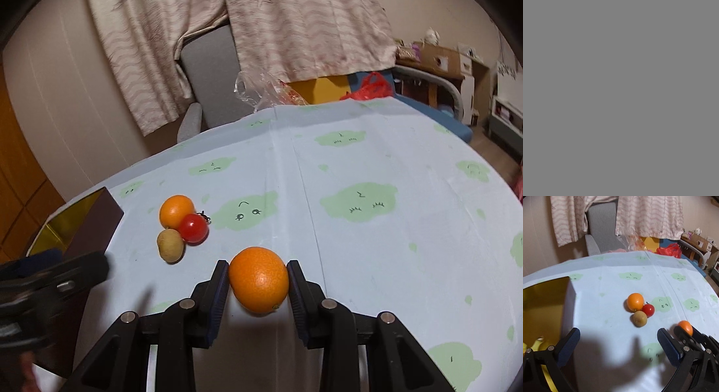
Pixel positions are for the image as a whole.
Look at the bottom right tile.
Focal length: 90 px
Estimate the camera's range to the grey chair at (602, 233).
72.1 centimeters

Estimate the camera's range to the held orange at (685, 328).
13.4 centimeters

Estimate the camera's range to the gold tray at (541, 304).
18.8 centimeters

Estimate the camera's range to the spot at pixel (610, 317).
18.0 centimeters

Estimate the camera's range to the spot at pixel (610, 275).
27.0 centimeters

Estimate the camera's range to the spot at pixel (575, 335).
8.8 centimeters

